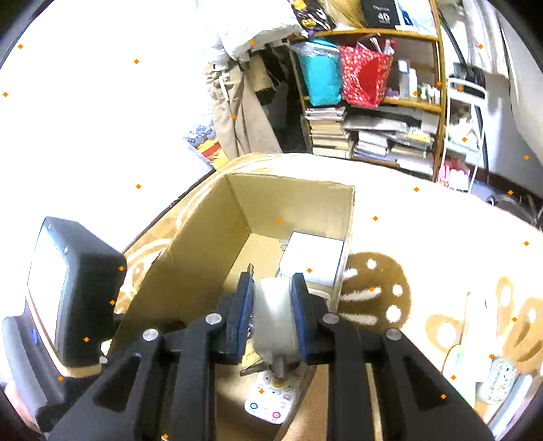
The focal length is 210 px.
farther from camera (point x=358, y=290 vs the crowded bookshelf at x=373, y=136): the crowded bookshelf at x=373, y=136
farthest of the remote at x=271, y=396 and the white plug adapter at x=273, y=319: the remote
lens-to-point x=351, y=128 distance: 85.7 cm
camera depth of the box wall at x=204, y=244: 21.4 cm
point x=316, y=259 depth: 22.1 cm
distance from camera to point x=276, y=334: 9.6 cm
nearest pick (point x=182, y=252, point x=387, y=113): point x=182, y=252
